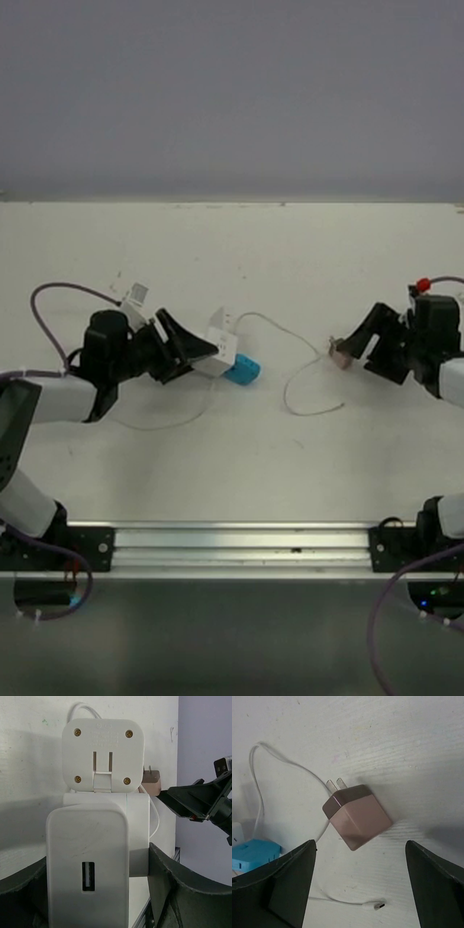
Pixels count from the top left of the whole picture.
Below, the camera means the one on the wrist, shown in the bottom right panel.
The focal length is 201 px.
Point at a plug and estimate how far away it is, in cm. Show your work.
Location: (357, 817)
Opposite edges: (339, 790), (372, 838)
Apparent size = √((372 - 339)² + (838 - 790)²) = 58 px
True size ≈ 4.4 cm
Depth = focal length × true size / apparent size = 201 × 4.4 / 58 = 15.2 cm
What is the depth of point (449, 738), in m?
0.130
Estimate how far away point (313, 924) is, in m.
0.304
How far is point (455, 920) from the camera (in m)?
0.070
